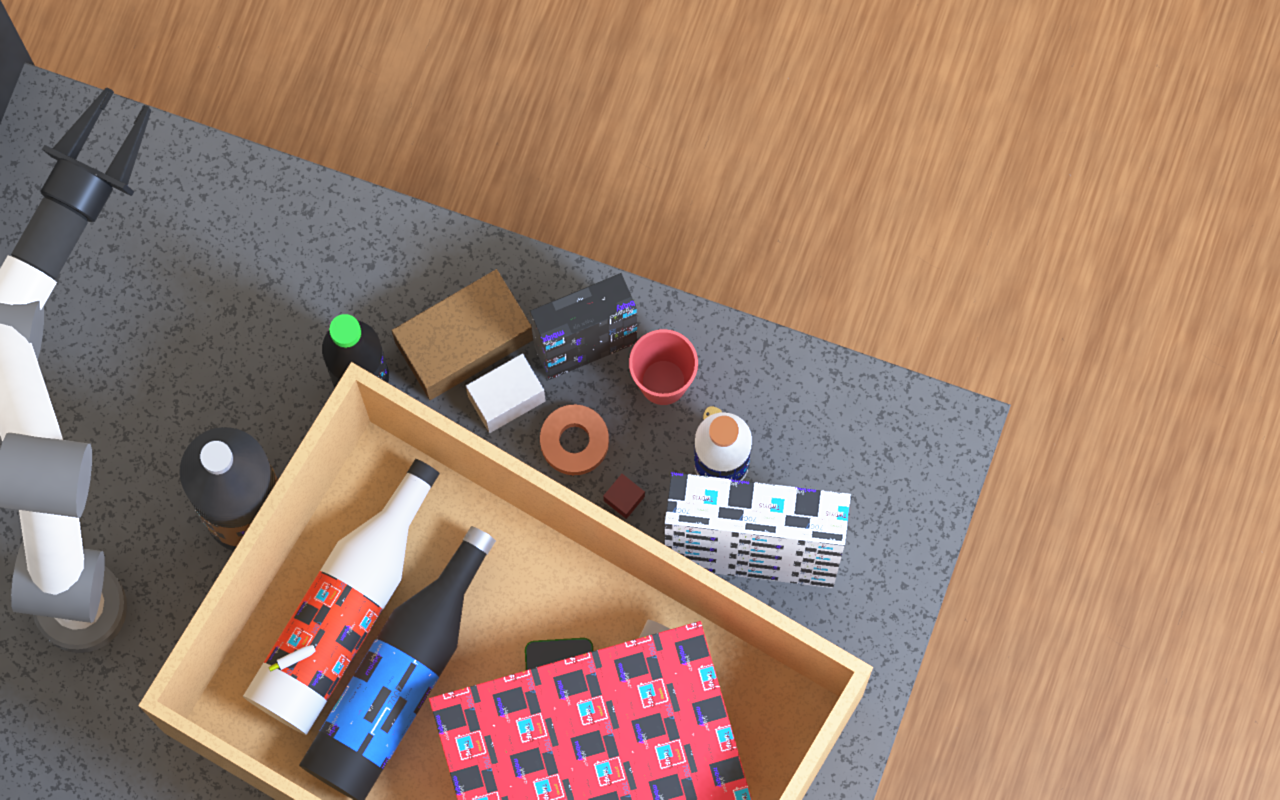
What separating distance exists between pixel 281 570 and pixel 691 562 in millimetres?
477

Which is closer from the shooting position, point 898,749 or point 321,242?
point 321,242

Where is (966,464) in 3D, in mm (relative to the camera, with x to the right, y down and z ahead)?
(340, 67, 4456)

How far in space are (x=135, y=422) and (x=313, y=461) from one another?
10.97 inches

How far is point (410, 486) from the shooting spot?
173.12 inches

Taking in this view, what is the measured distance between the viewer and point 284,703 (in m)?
4.33

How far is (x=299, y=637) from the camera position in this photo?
4346 mm

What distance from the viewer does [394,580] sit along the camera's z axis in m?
4.38

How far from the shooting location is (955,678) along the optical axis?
5146 millimetres

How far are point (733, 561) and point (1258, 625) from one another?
1.05 metres

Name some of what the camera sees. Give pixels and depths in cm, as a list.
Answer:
- bottle (340, 609): 434.9 cm

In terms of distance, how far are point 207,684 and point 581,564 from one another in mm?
405

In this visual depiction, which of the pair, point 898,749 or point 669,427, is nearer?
point 669,427

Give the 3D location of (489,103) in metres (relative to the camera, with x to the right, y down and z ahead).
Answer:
(-0.186, -0.367, 5.290)

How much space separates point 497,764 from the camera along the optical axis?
4280mm

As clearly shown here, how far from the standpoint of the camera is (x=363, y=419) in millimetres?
4418

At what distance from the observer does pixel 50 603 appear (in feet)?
13.87

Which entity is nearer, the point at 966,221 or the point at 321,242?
the point at 321,242
